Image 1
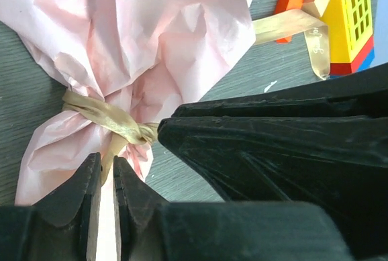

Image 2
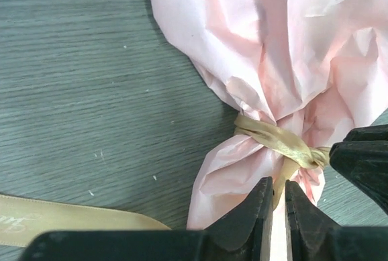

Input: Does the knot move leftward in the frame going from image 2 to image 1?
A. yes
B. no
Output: A. yes
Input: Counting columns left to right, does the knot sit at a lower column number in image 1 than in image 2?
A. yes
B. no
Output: A. yes
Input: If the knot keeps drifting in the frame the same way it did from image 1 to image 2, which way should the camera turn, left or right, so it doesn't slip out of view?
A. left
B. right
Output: B. right
